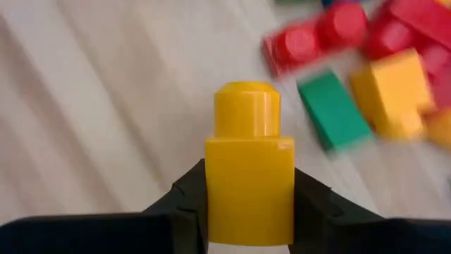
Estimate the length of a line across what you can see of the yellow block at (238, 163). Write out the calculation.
Physical span ≈ 3.0 cm
Endpoints: (206, 163), (293, 163)
Span in the image = 293 − 206 = 87 px
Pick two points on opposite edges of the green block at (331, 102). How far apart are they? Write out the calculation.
Physical span ≈ 5.3 cm
Endpoints: (320, 76), (349, 144)
Span in the image = √((349 − 320)² + (144 − 76)²) = 74 px
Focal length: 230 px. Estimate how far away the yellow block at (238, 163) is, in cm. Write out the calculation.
Depth = focal length × physical span / span in the image = 230 × 3.0 / 87 = 7.9 cm
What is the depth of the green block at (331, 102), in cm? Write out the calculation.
Depth = focal length × physical span / span in the image = 230 × 5.3 / 74 = 16.5 cm
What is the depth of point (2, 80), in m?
0.19
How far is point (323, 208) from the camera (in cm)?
6.2
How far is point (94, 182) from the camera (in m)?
0.19
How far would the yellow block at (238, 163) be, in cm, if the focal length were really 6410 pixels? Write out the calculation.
Depth = focal length × physical span / span in the image = 6410 × 3.0 / 87 = 221.0 cm
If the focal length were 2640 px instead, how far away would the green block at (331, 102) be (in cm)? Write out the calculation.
Depth = focal length × physical span / span in the image = 2640 × 5.3 / 74 = 189.1 cm
